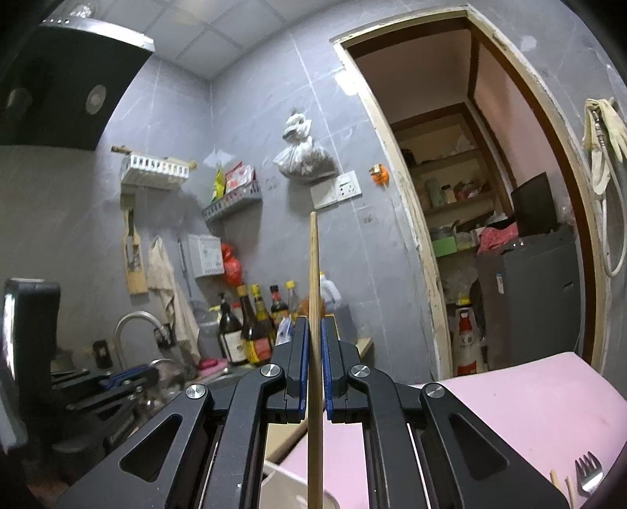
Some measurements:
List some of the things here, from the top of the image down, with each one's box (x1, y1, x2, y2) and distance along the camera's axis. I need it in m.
1. white plastic bag: [274, 113, 337, 183], 0.735 m
2. white plastic basket: [120, 153, 189, 190], 0.581 m
3. red plastic bag: [478, 222, 518, 253], 1.348 m
4. beige cloth: [147, 236, 200, 365], 0.669 m
5. red plastic bag: [221, 243, 243, 287], 0.911 m
6. white plastic container: [320, 272, 341, 308], 0.734 m
7. dark glass bottle: [237, 285, 272, 365], 0.708 m
8. dark glass bottle: [270, 285, 290, 330], 0.843 m
9. dark glass bottle: [251, 285, 276, 348], 0.806 m
10. dark glass bottle: [218, 293, 247, 365], 0.751 m

